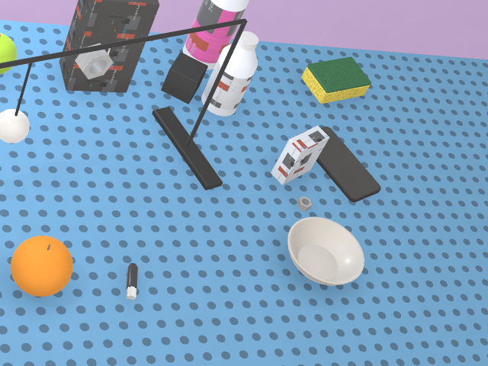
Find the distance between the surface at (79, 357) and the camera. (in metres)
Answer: 1.4
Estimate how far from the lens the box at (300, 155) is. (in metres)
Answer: 1.6
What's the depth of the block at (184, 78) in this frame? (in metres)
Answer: 1.7
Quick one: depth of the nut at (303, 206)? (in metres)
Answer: 1.7
